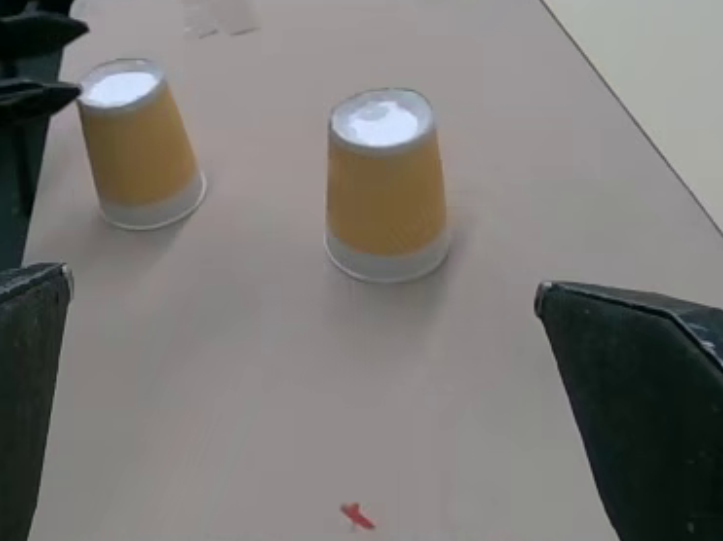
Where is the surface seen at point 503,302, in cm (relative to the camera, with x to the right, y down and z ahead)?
(7.3, 1.6, 41.5)

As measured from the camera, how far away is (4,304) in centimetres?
7.4

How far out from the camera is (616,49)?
58.4 centimetres

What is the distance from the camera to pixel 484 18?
629mm

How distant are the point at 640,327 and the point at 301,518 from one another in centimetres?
26.9

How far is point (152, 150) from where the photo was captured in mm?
435

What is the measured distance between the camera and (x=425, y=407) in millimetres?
369

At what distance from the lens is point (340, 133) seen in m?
0.384

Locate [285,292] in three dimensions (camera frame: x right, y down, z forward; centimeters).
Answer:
(-4.2, 1.2, 42.4)

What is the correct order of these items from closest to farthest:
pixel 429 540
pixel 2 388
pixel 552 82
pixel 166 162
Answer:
pixel 2 388 < pixel 429 540 < pixel 166 162 < pixel 552 82

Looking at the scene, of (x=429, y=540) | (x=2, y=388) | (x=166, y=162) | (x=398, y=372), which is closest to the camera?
(x=2, y=388)

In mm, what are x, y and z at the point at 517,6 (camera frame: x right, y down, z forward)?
(125, -214, 638)

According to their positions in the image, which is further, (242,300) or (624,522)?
(242,300)

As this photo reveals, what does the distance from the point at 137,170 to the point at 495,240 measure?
0.209m

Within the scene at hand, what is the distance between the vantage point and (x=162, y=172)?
0.445m

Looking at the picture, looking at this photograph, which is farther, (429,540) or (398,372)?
(398,372)

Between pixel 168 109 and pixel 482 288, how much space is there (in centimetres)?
20.4

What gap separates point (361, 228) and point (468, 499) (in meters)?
0.142

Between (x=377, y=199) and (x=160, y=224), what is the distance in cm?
15.0

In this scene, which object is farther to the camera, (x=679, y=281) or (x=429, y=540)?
(x=679, y=281)

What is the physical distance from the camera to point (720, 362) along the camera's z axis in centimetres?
7.5

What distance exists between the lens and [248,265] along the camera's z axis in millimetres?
440

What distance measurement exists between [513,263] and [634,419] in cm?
35.1
